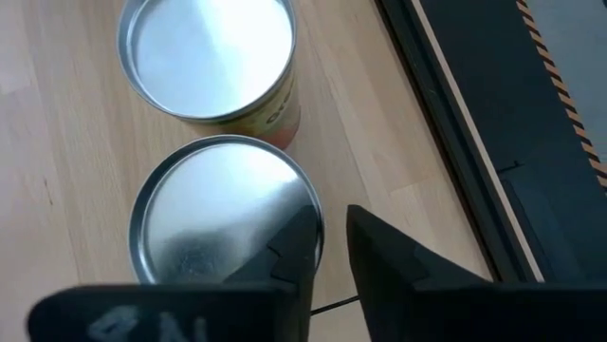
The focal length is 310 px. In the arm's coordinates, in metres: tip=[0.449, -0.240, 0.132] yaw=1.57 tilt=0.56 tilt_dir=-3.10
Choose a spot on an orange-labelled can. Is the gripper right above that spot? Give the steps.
Orange-labelled can: pixel (210, 52)
Spot straight below the gripper: (322, 228)
Gap right in the picture: about -0.044 m
Gap up in the picture: about 0.059 m
Picture right, in the arm's axes = (cos(yaw), sin(yaw)) = (cos(1.57), sin(1.57)) = (0.001, 1.000)
Picture up, in the arm's axes = (-sin(yaw), cos(yaw)) = (-1.000, 0.001)
Move = gap right * picture right + gap up * picture up = -0.044 * (0.001, 1.000) + 0.059 * (-1.000, 0.001) = (-0.059, -0.044) m
Goal = tip + move = (0.449, -0.240) + (-0.059, -0.044) = (0.390, -0.284) m
Length of the move = sqrt((-0.059)^2 + (-0.044)^2) = 0.074 m
Lined up (within 0.02 m)? 0.074 >= 0.02, so no
